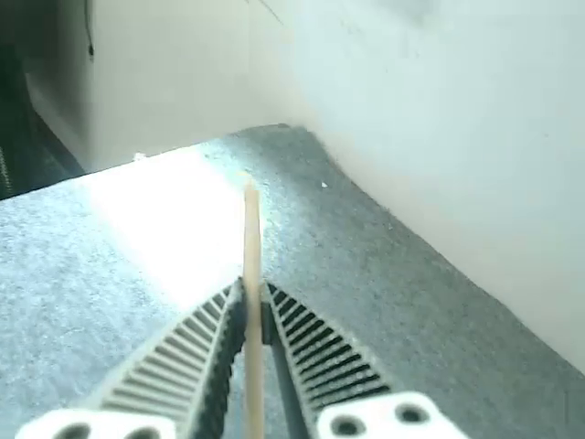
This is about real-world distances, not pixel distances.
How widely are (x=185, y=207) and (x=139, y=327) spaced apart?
0.138 meters

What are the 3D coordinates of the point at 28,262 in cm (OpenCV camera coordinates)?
(-21.9, 3.4, 34.5)

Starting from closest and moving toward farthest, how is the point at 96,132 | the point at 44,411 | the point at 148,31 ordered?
the point at 44,411 → the point at 148,31 → the point at 96,132

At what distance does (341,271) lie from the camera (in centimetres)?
42.5

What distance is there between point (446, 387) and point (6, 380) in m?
0.348

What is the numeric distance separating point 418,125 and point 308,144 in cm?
14.5

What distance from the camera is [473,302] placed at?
1.462 feet

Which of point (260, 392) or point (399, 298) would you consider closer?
point (260, 392)

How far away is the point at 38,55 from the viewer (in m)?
1.102

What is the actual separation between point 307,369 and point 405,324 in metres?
0.337

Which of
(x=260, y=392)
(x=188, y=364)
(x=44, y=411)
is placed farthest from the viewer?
(x=44, y=411)

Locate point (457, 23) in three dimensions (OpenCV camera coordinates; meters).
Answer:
(0.163, -0.194, 0.408)

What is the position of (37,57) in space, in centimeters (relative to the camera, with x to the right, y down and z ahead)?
(-68.5, -44.1, 111.3)

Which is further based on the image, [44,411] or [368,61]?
[368,61]

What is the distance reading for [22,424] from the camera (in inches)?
10.66

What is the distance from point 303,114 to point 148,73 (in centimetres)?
38.4

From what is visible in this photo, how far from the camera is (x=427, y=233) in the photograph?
52.5 centimetres

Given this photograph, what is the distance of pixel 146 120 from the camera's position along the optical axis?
87.1cm

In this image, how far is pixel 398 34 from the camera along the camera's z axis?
45.2 centimetres

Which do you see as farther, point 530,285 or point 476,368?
point 530,285

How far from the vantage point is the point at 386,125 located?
0.506 m

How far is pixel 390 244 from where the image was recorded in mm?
472

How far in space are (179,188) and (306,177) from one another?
0.508 feet
